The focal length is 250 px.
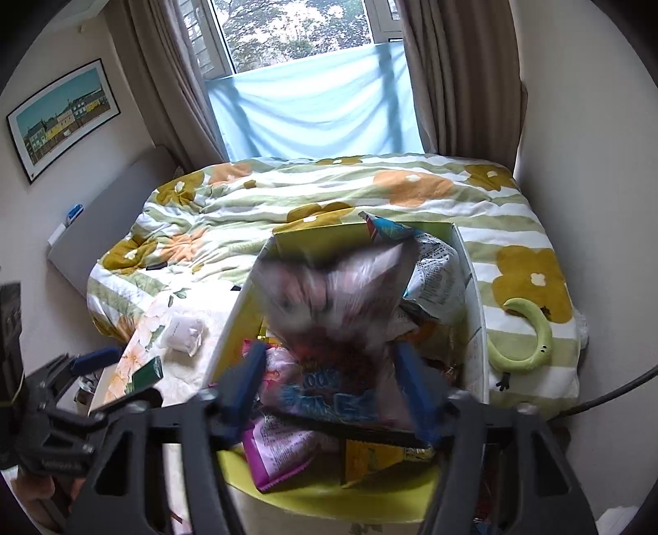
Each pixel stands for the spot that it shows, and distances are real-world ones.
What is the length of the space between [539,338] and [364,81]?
138.9 centimetres

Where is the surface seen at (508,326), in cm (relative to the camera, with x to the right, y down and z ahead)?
(41.5, 10.6, 46.8)

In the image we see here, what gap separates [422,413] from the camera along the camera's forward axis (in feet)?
0.24

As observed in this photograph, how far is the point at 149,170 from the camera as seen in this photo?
1.20 m

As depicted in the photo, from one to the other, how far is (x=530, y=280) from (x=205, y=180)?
1498mm

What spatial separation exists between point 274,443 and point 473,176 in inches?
43.30

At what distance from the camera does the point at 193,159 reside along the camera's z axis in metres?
1.36

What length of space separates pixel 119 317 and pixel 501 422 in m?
1.23

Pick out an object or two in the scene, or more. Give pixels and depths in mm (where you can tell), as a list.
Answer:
- dark chocolate snack bag (337, 321)
- green crescent toy (543, 333)
- green-lined snack box (473, 296): 209 mm

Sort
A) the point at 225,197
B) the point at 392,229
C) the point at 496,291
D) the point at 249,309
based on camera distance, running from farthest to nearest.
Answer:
the point at 225,197, the point at 496,291, the point at 249,309, the point at 392,229

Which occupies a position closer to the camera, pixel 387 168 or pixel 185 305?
pixel 185 305

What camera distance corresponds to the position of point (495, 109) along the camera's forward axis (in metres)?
0.81

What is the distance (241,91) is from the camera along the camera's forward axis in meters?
1.16

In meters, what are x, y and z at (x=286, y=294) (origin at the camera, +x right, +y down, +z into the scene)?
(-0.019, 0.006, 0.109)

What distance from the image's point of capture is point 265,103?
1.22 m

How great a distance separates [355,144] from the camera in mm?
1342

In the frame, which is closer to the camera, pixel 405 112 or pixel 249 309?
pixel 249 309

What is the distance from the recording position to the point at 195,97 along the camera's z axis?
1048 millimetres
